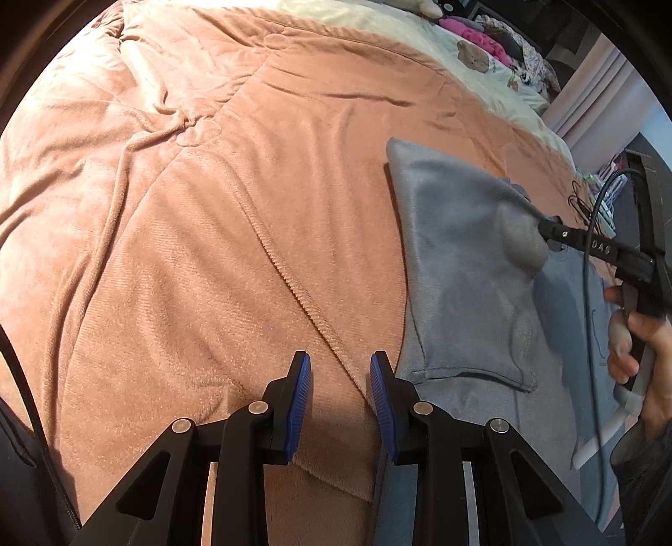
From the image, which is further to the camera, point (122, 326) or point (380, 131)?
point (380, 131)

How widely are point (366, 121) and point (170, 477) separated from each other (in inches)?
14.08

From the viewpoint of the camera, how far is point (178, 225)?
0.153 meters

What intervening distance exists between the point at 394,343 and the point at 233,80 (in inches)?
15.78

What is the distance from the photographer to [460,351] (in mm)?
156

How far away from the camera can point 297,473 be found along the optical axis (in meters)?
0.111

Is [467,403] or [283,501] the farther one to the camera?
[467,403]

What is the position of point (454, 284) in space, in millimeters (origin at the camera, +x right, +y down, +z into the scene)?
(86, -5, 177)

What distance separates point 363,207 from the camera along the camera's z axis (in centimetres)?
20.3

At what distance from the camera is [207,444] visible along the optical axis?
2.43 inches

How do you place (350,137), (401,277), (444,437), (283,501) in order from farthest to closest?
(350,137) > (401,277) > (283,501) > (444,437)

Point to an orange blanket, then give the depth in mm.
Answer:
(201, 251), 149 mm

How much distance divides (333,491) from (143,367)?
0.408 ft

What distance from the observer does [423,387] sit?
0.475ft

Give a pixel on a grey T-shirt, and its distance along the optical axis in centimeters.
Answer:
(457, 294), 17.5 centimeters

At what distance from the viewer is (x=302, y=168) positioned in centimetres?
20.6

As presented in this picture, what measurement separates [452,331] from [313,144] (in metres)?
0.208

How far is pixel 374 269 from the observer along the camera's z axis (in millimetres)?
179

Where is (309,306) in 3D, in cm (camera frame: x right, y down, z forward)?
(-1.6, 0.9, 15.2)
